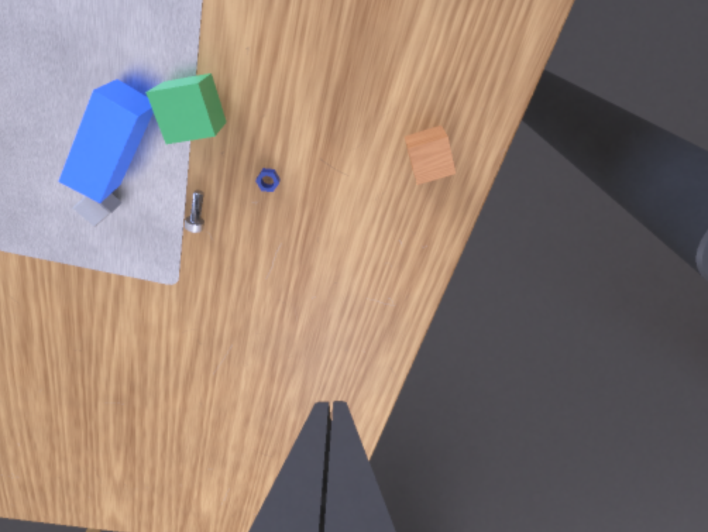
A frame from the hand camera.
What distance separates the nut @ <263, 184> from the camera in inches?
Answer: 14.6 inches.
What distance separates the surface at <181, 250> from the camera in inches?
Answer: 16.1 inches.
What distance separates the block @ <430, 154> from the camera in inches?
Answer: 13.2 inches.
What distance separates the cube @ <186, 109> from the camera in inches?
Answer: 12.2 inches.
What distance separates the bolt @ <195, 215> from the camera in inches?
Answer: 14.9 inches.
